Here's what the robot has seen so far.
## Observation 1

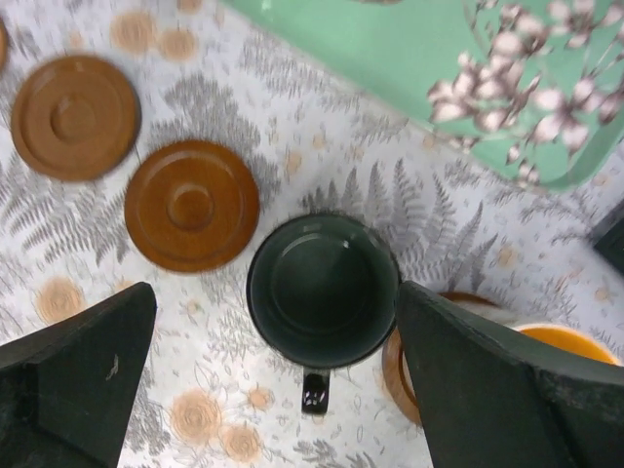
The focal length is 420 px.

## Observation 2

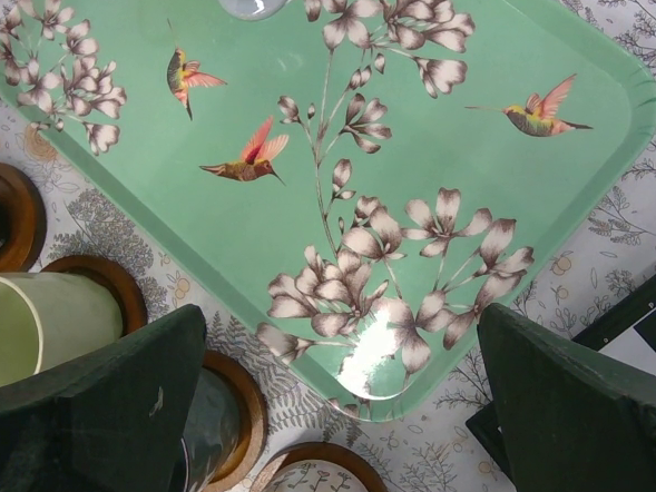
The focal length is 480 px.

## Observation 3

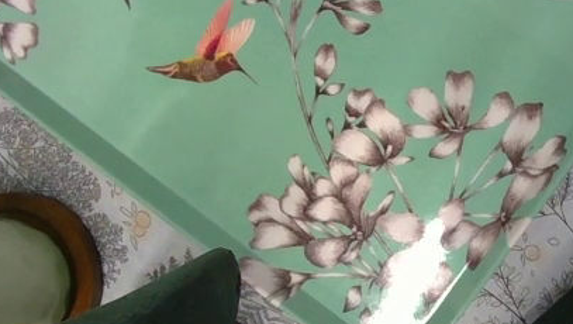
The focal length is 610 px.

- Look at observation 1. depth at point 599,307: 34.2 centimetres
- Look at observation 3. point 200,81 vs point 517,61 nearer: point 517,61
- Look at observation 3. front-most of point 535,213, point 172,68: point 535,213
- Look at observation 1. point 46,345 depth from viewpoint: 8.4 centimetres
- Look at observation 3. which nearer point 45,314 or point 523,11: point 523,11
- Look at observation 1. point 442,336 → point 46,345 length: 9.3 centimetres
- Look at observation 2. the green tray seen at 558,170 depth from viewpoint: 32.5 centimetres
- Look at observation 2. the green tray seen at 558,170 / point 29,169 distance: 42.3 centimetres
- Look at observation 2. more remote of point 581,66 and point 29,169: point 29,169
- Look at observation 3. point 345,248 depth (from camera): 35.9 centimetres
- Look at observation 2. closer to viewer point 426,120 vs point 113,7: point 426,120
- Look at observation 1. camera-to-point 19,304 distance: 33.3 centimetres
